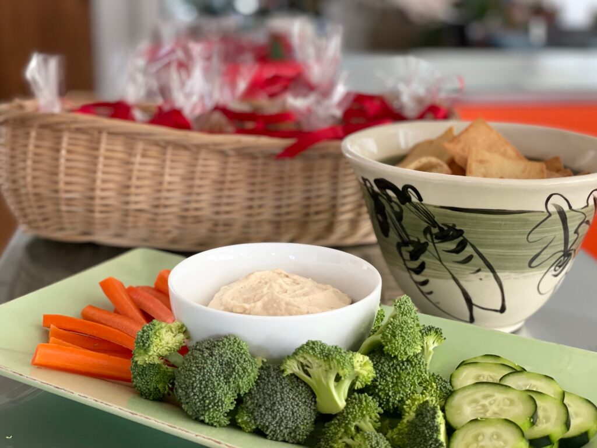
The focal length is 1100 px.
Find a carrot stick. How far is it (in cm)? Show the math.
Location: (81, 361)
Edge pixels: (34, 353), (130, 371)
Apparent span = sqrt((130 - 34)^2 + (371 - 353)^2) = 98 px
Physical span: about 5.2 cm
Distance = focal length * physical span / apparent span = 1100 * 5.2 / 98 = 58.4 cm
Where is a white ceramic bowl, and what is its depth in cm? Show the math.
Location: (276, 328)
Edge pixels: (170, 293), (378, 300)
Apparent span = sqrt((378 - 170)^2 + (300 - 293)^2) = 208 px
Physical span: about 11.4 cm
Distance = focal length * physical span / apparent span = 1100 * 11.4 / 208 = 60.3 cm
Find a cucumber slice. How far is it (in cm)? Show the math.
Location: (490, 404)
Edge pixels: (445, 403), (536, 405)
Apparent span = sqrt((536 - 445)^2 + (405 - 403)^2) = 91 px
Physical span: about 4.5 cm
Distance = focal length * physical span / apparent span = 1100 * 4.5 / 91 = 54.4 cm
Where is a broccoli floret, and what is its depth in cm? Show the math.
Location: (329, 373)
Edge pixels: (285, 358), (365, 384)
Apparent span = sqrt((365 - 285)^2 + (384 - 358)^2) = 84 px
Physical span: about 4.2 cm
Distance = focal length * physical span / apparent span = 1100 * 4.2 / 84 = 55.0 cm
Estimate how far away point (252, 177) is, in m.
0.81
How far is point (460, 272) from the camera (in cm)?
65.8
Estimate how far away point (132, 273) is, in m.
0.74
